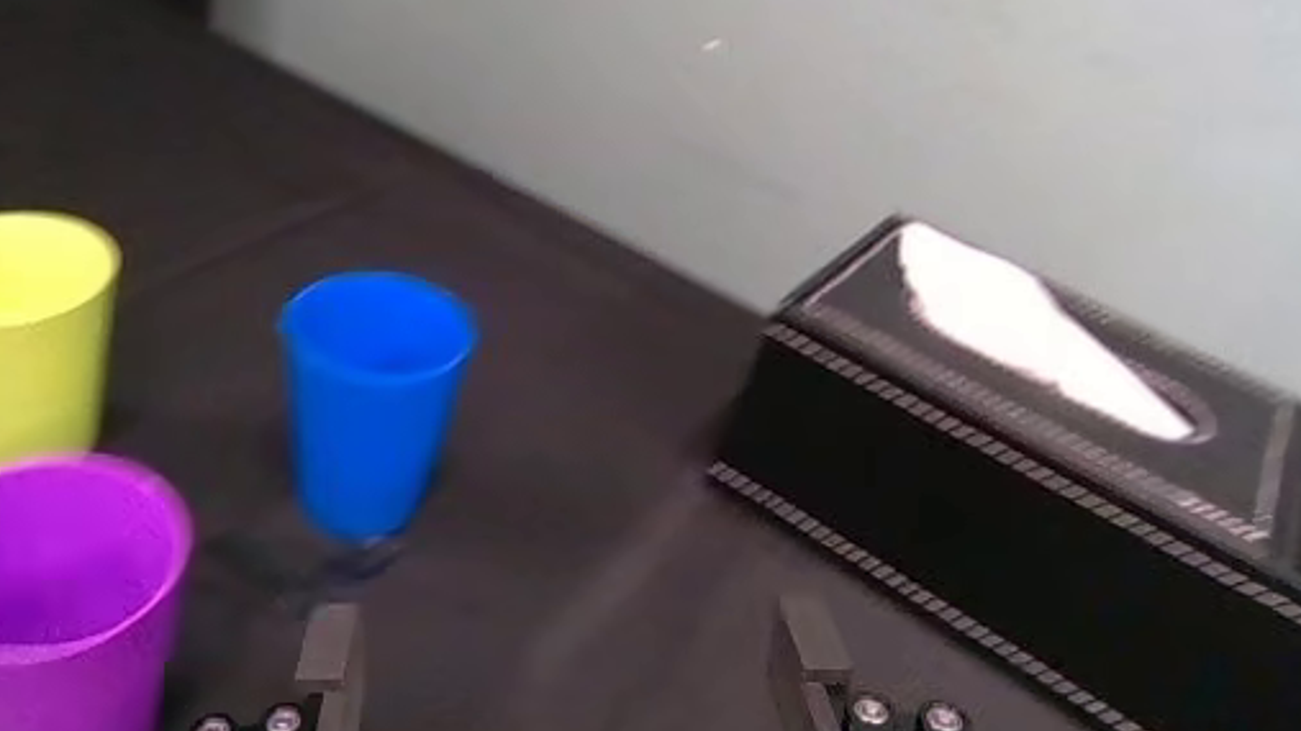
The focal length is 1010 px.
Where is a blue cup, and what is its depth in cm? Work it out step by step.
Pixel: (381, 342)
Opposite edges: (371, 273), (400, 528)
Apparent size = √((400 - 371)² + (528 - 273)²) = 257 px
Actual size ≈ 9.5 cm
Depth = focal length · actual size / apparent size = 1010 · 9.5 / 257 = 37.3 cm
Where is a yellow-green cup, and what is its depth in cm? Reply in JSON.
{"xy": [11, 291], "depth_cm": 36.6}
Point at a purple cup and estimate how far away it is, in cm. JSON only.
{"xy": [39, 575], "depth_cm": 28.0}
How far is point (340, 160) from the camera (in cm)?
61.5
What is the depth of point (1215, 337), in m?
0.652
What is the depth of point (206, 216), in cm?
53.6
